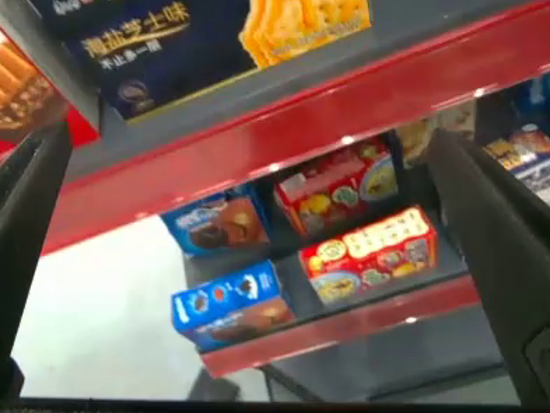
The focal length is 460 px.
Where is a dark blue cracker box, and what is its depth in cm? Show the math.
Position in the image: (227, 310)
Opposite edges: (176, 328), (281, 290)
Size in the image = sqrt((281 - 176)^2 + (328 - 290)^2) = 112 px
Real size ≈ 13.6 cm
Distance from the camera = focal length * real size / size in the image = 460 * 13.6 / 112 = 55.9 cm
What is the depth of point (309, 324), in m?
0.580
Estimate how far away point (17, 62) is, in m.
0.241
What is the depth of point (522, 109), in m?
0.566
